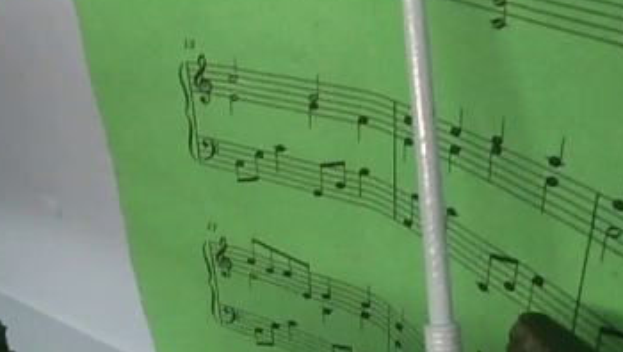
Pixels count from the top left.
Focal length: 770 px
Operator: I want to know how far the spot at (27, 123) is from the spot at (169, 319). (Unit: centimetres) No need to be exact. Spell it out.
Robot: Six centimetres
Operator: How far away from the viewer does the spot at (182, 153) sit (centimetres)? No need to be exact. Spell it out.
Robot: Sixteen centimetres
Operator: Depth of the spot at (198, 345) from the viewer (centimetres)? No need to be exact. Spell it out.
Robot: Nineteen centimetres
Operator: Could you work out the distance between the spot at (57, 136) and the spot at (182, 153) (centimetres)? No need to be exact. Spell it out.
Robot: Five centimetres
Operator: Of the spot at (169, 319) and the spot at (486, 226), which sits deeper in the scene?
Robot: The spot at (169, 319)
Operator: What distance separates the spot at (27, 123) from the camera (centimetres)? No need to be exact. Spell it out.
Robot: Twenty centimetres
